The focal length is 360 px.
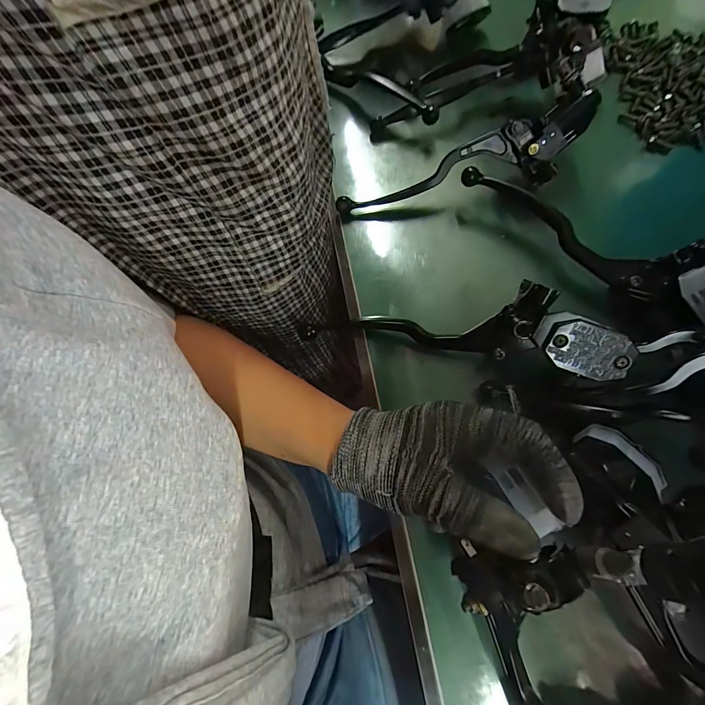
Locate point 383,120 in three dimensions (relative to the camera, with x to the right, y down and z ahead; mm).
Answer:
(35, -257, 394)

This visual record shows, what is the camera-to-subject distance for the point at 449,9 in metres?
0.42

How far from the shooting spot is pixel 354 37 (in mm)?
454

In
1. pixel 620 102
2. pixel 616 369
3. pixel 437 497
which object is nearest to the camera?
pixel 437 497

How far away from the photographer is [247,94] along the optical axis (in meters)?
0.20

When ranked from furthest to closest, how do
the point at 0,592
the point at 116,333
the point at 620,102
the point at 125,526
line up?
1. the point at 620,102
2. the point at 116,333
3. the point at 125,526
4. the point at 0,592

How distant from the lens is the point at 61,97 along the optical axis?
0.17m

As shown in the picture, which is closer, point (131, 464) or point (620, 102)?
point (131, 464)

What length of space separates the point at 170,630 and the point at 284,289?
24.8 cm

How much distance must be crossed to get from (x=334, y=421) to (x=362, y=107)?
372 millimetres

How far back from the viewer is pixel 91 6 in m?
0.14

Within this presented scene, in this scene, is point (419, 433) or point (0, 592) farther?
point (419, 433)

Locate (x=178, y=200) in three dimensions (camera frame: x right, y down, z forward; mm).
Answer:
(-110, -96, 224)

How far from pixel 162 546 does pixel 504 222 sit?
0.38 metres

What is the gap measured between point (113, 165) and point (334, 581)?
352 millimetres

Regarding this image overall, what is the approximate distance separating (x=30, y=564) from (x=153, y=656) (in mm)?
62

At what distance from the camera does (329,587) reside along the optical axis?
307 millimetres

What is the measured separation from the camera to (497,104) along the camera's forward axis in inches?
16.33

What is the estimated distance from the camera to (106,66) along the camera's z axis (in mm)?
159

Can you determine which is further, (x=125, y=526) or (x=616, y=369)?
(x=616, y=369)

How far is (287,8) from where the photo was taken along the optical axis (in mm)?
213

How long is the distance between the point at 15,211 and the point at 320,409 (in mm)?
196

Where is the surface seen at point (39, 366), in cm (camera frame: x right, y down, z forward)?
(-12.2, 0.5, 13.8)
